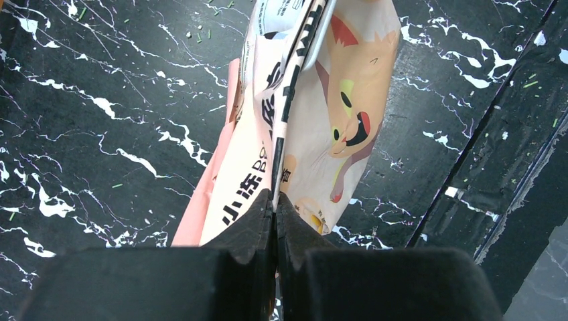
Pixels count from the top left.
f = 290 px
**Is the bag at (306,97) still farther away than 9.6 centimeters along the line the tool tip is pointing? Yes or no?**
No.

**Do you need to move left to be aligned with the bag? Yes or no?**
No.

